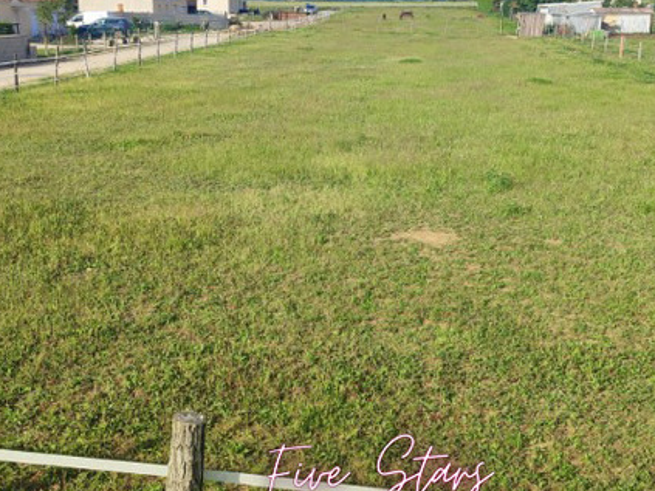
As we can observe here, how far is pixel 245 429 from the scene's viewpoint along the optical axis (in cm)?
617

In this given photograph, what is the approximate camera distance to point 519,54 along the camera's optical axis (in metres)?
43.9

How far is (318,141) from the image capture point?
1735 cm

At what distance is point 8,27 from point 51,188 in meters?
37.6

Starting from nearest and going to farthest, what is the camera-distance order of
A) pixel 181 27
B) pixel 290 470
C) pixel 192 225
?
pixel 290 470, pixel 192 225, pixel 181 27

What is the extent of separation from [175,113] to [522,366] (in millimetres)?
16156

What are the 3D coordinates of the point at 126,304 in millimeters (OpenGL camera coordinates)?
(-2050, -598, -8420)

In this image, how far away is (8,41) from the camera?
40.1 meters

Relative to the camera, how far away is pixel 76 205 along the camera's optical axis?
12043 millimetres

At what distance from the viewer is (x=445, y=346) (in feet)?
24.7

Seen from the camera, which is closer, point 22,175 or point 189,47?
point 22,175

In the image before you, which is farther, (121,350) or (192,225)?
(192,225)

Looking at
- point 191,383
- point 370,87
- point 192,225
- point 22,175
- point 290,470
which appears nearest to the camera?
point 290,470

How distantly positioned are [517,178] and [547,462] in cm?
878

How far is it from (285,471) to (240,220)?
6175mm

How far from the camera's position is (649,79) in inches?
1224

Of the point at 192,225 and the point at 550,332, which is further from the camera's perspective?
the point at 192,225

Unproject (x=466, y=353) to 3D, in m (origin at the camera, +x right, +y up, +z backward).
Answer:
(1.28, -0.99, -7.38)

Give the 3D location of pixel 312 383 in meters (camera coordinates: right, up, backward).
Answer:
(-0.13, -1.16, -6.85)

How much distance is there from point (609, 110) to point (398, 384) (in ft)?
57.9

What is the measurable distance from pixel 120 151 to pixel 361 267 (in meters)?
8.32

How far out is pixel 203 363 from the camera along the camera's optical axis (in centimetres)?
716

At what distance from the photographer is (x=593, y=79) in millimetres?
30671
